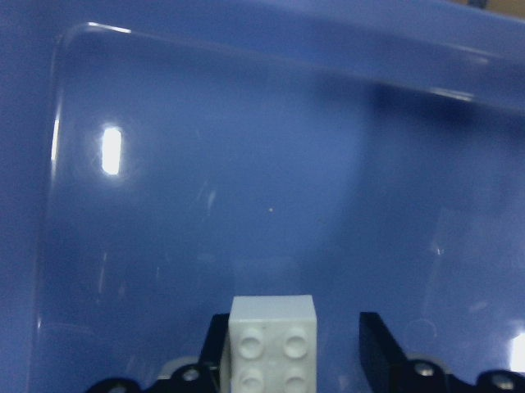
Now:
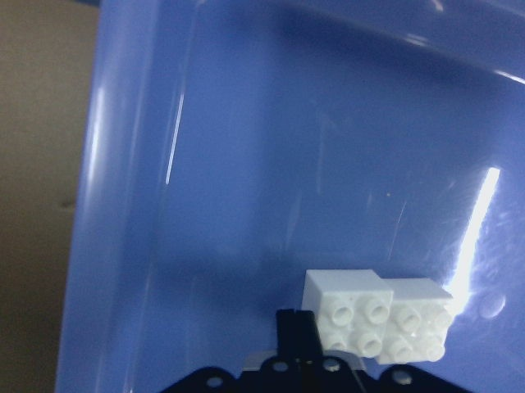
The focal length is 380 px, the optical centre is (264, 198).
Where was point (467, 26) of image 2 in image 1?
[308, 37]
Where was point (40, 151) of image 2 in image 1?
out of view
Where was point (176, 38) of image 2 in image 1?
[34, 68]
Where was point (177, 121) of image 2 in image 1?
[50, 141]
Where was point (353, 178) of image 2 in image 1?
[232, 193]
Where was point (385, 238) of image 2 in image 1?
[276, 256]
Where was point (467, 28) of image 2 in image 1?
[311, 38]
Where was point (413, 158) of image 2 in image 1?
[295, 172]
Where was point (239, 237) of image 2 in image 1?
[119, 251]
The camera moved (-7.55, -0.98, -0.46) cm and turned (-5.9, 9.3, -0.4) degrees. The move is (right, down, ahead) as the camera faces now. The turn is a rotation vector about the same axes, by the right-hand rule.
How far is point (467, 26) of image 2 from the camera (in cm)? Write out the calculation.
Same point in image 1: (308, 37)
Lens distortion: small
With the camera's turn undone = (308, 37) rotated by (5.9, -9.3, 0.4) degrees = (248, -10)
Parallax in x = 248 - 467 = -219 px
Pixels from centre = 248 - 264 = -16 px
Depth = (focal length * move right - pixels from centre * move ahead) / parallax = (380 * (-7.55) - (-16) * (-0.46)) / (-219) = (-2869 - 7.36) / (-219) = -2876.36 / (-219) = 13.1 cm
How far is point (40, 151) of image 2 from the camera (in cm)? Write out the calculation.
Same point in image 1: out of view, so can't triangulate
Depth by eye ~ 12.9 cm
